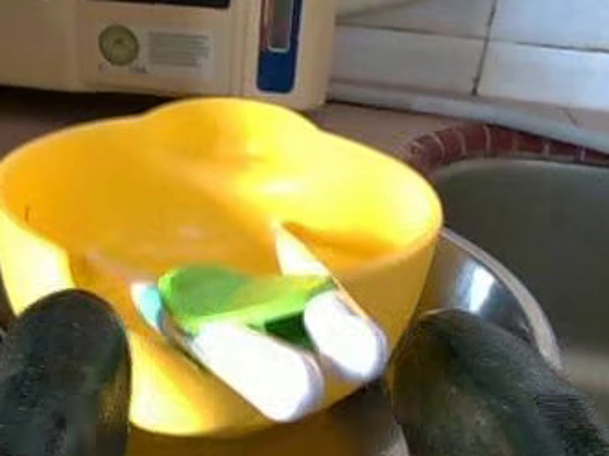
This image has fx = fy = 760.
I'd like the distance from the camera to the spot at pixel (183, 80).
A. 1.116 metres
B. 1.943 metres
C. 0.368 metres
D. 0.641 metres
C. 0.368 metres
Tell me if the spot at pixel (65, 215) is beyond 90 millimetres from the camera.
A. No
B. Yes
B. Yes
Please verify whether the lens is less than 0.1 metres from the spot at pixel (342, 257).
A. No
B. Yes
A. No
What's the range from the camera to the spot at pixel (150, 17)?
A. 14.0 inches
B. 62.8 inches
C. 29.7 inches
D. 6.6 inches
A. 14.0 inches
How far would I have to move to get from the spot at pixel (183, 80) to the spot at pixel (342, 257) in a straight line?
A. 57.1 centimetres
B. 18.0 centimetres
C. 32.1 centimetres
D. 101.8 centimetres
B. 18.0 centimetres
